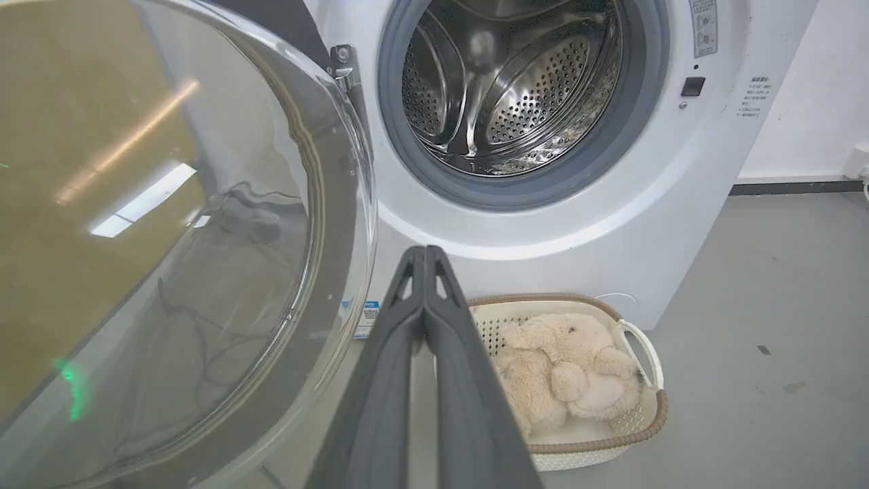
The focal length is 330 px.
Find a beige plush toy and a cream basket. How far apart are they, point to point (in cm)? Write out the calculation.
Beige plush toy: pixel (571, 366), depth ≈ 47.7 cm
Cream basket: pixel (644, 422), depth ≈ 42.3 cm
Offset in the image plane ≈ 9.5 cm
Depth offset = 47.7 − 42.3 = 5.4 cm
Distance = √(offset in the image plane² + depth offset²) = √(9.5² + 5.4²) = 10.9 cm
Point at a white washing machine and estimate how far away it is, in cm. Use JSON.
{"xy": [576, 224], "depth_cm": 50.9}
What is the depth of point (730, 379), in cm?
58.2
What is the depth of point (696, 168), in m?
0.430
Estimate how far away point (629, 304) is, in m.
0.595
